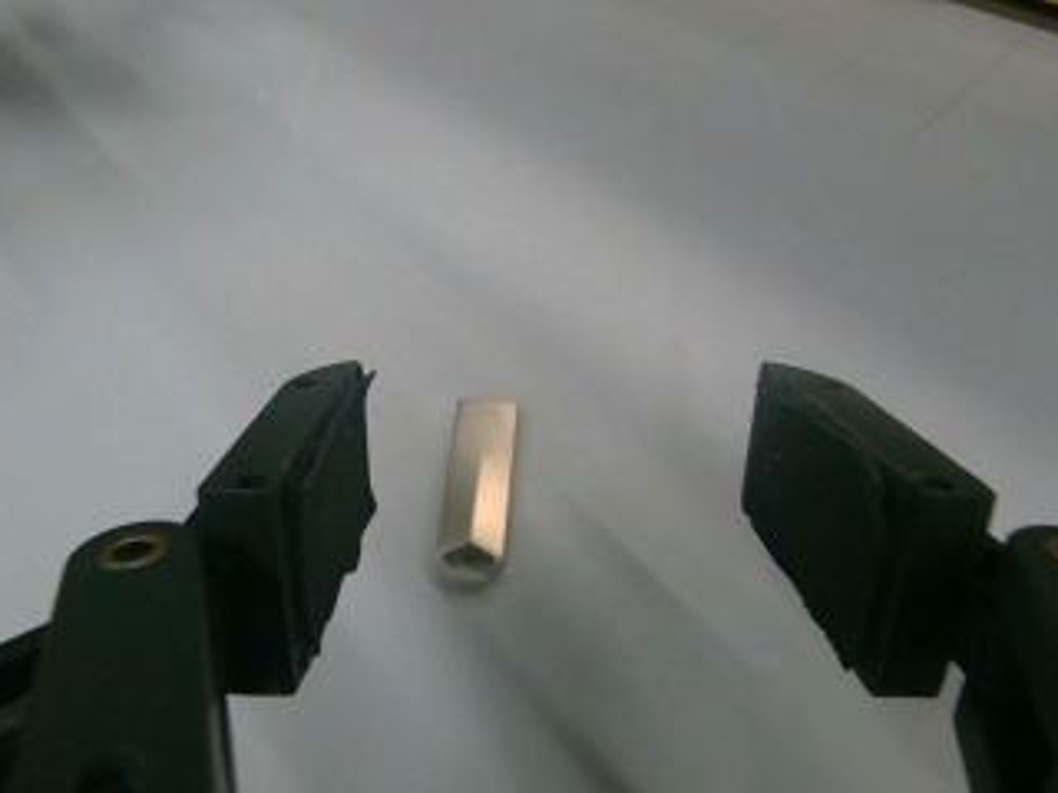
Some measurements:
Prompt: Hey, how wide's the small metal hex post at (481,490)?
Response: 12 mm

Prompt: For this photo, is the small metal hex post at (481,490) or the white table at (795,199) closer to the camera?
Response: the small metal hex post

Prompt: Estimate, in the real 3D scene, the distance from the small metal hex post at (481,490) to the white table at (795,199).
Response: 112 mm

